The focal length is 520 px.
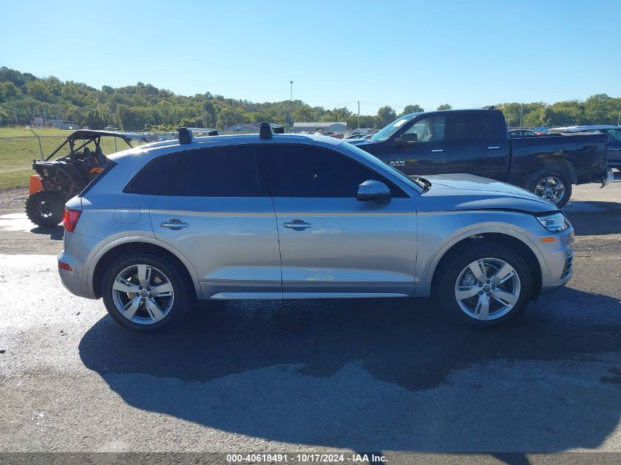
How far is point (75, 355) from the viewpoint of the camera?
4566 millimetres

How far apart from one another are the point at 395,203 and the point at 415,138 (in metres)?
5.42

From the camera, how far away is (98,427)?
344 cm

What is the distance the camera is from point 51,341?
486cm

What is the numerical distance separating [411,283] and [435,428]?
5.32 feet

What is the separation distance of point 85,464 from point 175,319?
1868mm

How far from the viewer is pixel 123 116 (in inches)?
2672

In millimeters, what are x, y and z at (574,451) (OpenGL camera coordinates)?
(1551, -1288, -3039)

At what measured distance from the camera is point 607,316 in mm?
5016

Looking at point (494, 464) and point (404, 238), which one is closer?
point (494, 464)

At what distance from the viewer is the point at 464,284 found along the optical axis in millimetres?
4742

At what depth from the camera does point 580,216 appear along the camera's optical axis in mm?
10266

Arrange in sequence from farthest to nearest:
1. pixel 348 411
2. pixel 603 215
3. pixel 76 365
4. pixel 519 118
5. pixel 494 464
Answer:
pixel 519 118 → pixel 603 215 → pixel 76 365 → pixel 348 411 → pixel 494 464

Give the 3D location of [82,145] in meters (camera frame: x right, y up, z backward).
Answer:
(-4.97, 1.89, -11.28)

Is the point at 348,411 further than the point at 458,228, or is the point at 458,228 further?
the point at 458,228

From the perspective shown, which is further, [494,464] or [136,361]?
[136,361]

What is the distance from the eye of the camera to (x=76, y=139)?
35.9 ft

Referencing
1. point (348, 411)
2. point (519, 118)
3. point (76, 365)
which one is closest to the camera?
point (348, 411)

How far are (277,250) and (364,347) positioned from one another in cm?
115

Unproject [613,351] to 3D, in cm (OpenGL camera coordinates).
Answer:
(251, -99, -429)

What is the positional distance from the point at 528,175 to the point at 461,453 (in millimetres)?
8326

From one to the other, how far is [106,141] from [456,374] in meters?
36.4

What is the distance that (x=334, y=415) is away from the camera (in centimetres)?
349
